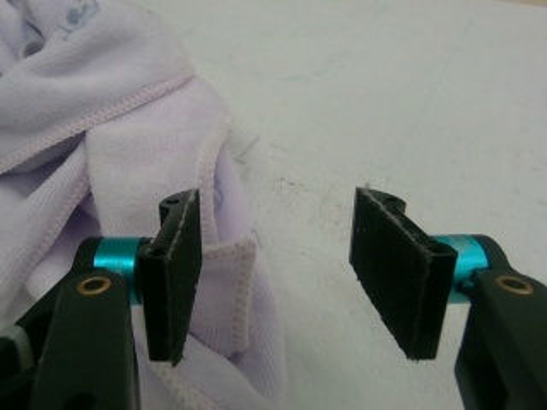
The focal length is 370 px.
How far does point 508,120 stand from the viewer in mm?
232

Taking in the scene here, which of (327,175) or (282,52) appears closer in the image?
(327,175)

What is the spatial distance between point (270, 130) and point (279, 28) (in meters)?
0.138

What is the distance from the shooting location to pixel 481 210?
0.609 ft

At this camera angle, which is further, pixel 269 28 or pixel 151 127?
pixel 269 28

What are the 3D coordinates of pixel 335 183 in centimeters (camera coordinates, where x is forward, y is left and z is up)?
(19.5, -3.2, 1.1)

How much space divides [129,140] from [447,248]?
113 mm

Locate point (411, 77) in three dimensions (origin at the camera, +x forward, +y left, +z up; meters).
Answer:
(0.261, -0.093, 0.086)

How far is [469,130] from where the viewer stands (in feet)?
0.739

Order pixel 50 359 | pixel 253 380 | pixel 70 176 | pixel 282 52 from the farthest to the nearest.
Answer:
pixel 282 52
pixel 70 176
pixel 253 380
pixel 50 359

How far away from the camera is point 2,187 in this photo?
5.99 inches

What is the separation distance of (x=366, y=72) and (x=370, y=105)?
0.127 feet

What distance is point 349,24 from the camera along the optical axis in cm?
31.4

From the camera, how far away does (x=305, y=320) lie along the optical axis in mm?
146

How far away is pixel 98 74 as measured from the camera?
0.478 feet

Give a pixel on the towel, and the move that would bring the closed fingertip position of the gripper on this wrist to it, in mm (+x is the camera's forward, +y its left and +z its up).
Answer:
[50, 128], offset (30, 89, 40)

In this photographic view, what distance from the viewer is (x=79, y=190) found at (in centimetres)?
13.8

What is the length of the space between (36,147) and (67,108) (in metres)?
0.022
